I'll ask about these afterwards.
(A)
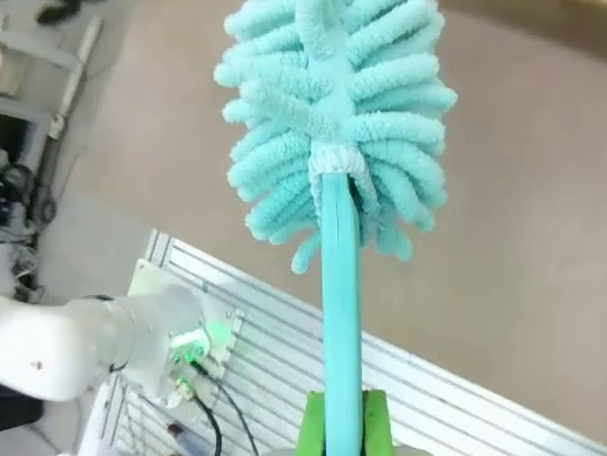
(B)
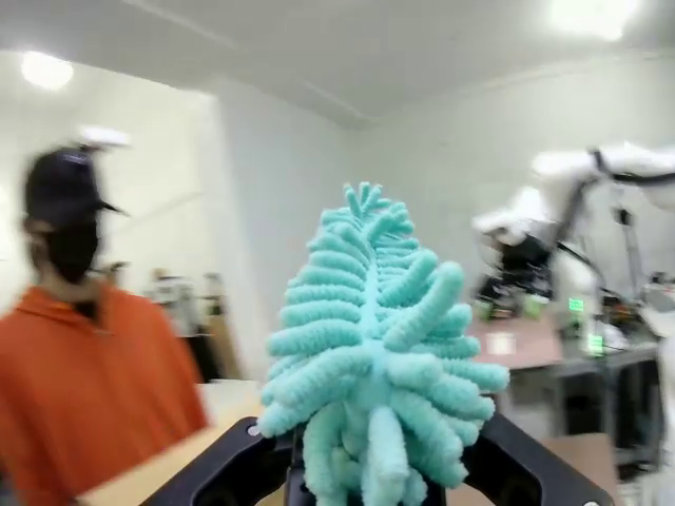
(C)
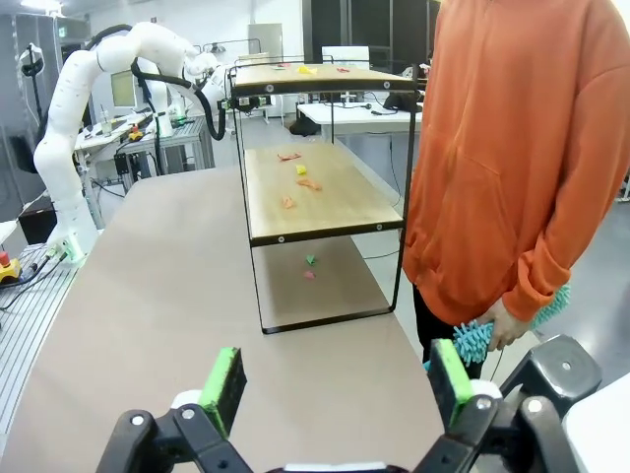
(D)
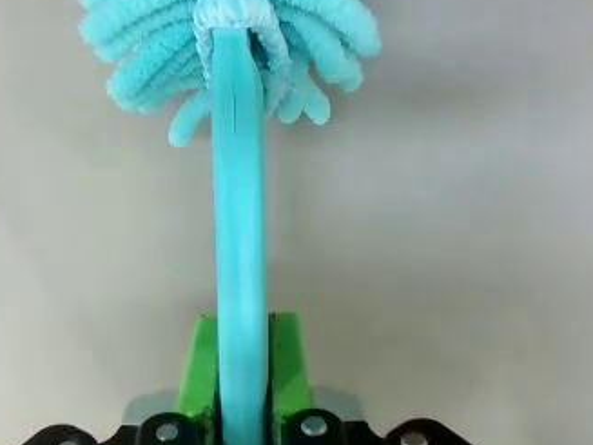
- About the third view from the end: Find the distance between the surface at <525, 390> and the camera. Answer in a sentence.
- The estimated depth of the surface at <525, 390> from the camera is 163.4 centimeters.
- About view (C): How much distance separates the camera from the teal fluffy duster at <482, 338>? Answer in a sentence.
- The teal fluffy duster at <482, 338> appears at a camera distance of 64.1 centimeters.
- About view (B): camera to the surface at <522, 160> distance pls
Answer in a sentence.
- The surface at <522, 160> sits 305.6 centimeters from the camera.
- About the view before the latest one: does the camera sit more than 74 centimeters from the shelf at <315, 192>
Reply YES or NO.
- NO.
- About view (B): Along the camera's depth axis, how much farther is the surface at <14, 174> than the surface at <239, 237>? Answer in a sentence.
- From the viewpoint, the surface at <14, 174> is farther than the surface at <239, 237> by approximately 210.7 centimeters.
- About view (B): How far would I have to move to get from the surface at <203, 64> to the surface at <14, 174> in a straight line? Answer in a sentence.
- Between the surface at <203, 64> and the surface at <14, 174>, the distance is 466.2 centimeters.
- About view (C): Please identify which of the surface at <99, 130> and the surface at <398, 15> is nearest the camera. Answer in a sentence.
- Of the surface at <398, 15> and the surface at <99, 130>, the one nearer the lens is the surface at <99, 130>.
